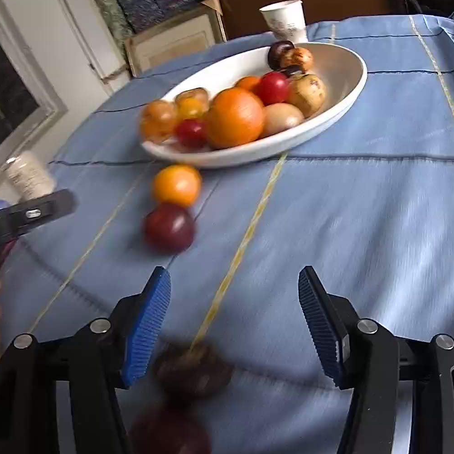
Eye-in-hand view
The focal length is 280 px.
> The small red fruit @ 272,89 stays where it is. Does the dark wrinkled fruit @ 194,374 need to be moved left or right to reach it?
Right.
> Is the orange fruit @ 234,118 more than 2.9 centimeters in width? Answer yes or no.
Yes.
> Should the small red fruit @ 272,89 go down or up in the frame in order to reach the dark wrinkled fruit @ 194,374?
Down.
